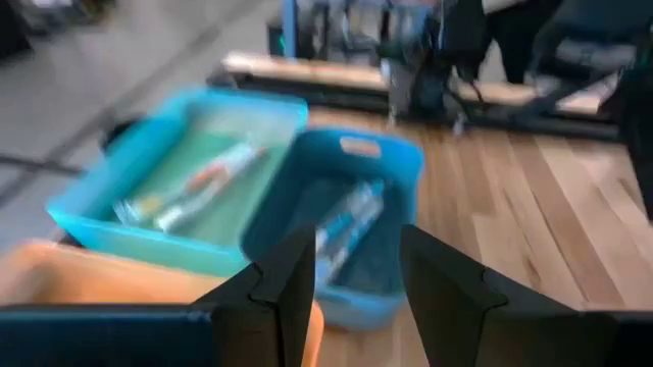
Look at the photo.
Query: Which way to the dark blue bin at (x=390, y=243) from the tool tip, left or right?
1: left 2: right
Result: 2
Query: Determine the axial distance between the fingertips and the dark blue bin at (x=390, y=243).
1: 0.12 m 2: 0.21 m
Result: 2
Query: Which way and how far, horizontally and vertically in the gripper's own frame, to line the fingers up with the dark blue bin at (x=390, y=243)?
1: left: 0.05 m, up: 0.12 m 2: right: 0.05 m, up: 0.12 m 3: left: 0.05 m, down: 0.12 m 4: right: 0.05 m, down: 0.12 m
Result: 4
